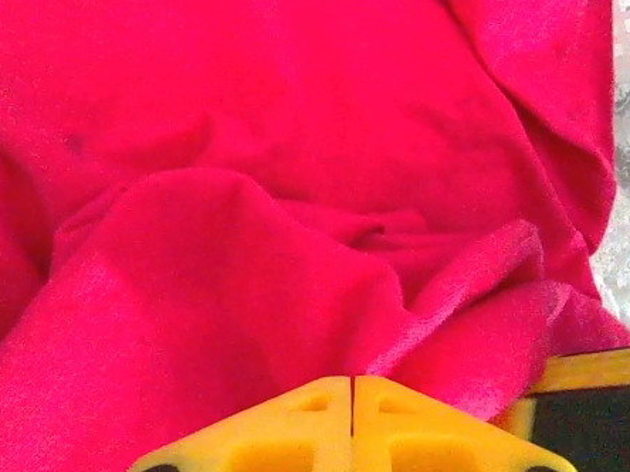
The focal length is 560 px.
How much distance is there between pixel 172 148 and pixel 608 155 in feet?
0.684

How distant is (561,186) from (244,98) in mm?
146

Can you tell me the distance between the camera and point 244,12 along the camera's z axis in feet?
0.585

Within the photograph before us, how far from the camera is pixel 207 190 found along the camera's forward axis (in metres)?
0.162

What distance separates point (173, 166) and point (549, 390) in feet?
0.405

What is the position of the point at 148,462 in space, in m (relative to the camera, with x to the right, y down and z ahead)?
(-0.019, 0.026, 0.067)

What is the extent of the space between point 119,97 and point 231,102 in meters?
0.034

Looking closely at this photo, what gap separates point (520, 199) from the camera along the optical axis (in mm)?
230

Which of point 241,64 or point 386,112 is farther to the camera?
point 386,112

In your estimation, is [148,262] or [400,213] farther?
[400,213]

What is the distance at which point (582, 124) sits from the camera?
0.246 m

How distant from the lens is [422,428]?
2.88 inches

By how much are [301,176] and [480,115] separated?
0.086 m

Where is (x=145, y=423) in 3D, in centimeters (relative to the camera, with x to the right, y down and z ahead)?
(-4.4, 4.8, 15.0)

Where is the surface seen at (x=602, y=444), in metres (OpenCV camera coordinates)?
(0.063, 0.046, 0.122)

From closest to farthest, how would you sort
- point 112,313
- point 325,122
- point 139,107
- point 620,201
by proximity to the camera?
1. point 112,313
2. point 139,107
3. point 325,122
4. point 620,201

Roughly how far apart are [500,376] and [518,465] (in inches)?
3.23

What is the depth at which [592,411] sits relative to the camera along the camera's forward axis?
0.404 ft

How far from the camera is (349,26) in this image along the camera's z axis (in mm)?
205

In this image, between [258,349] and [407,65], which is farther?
[407,65]

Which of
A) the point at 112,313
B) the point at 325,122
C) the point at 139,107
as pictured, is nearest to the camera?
the point at 112,313

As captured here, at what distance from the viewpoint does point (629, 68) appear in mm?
274

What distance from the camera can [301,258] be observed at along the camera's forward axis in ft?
0.510
